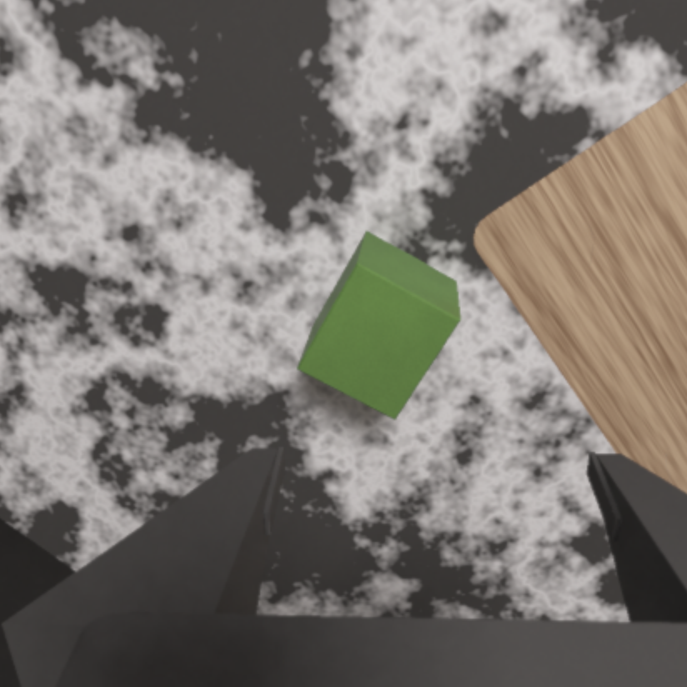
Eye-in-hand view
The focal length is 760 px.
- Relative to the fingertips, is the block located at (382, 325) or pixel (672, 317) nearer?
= block located at (382, 325)
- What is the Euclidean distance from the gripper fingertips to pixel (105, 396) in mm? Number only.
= 220
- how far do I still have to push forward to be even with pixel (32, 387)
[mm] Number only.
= 156
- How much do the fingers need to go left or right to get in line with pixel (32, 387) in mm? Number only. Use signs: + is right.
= -170
